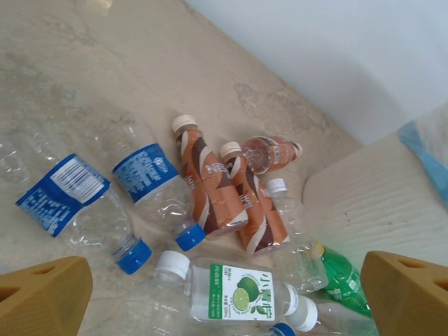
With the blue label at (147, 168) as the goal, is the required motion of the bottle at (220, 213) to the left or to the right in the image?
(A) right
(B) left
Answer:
B
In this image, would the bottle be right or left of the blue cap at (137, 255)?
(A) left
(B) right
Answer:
B
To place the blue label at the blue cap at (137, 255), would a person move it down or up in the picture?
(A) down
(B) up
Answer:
A
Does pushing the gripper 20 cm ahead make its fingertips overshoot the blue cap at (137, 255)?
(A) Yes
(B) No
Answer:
A
